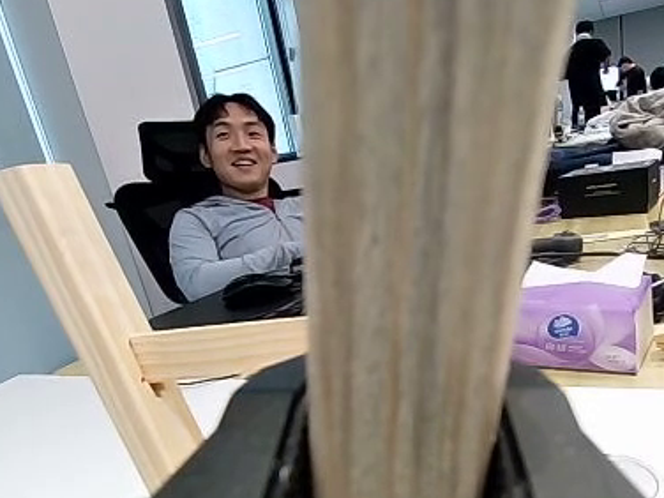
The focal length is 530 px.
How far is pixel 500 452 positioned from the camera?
0.202ft

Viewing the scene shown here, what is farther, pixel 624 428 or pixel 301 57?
pixel 624 428

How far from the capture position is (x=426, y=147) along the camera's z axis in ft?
0.180

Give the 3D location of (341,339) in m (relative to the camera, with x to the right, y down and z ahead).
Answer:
(0.001, 0.010, 0.061)

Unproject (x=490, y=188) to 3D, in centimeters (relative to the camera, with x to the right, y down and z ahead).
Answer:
(1.6, -0.6, 5.5)

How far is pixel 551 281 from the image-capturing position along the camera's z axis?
1.482 ft

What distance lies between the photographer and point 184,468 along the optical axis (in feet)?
0.208

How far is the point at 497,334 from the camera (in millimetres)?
59

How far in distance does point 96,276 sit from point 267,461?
0.156m

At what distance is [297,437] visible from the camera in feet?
0.220

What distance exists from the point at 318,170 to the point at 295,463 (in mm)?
35

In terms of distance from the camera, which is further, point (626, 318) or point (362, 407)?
point (626, 318)

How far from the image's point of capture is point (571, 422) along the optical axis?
63 mm

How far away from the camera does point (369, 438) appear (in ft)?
0.207

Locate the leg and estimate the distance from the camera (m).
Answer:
(415, 193), 0.056 m
